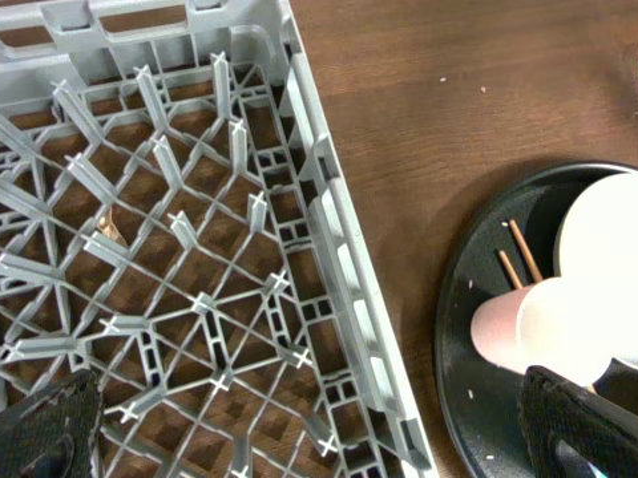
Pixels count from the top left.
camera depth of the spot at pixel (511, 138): 0.437 m.
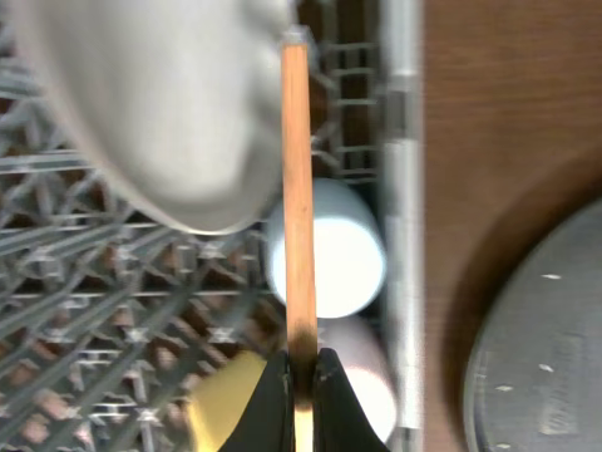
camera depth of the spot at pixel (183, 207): 0.187 m.
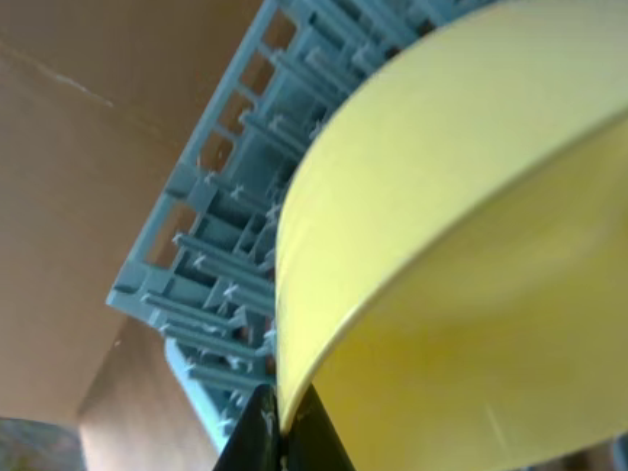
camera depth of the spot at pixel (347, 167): 0.086 m.
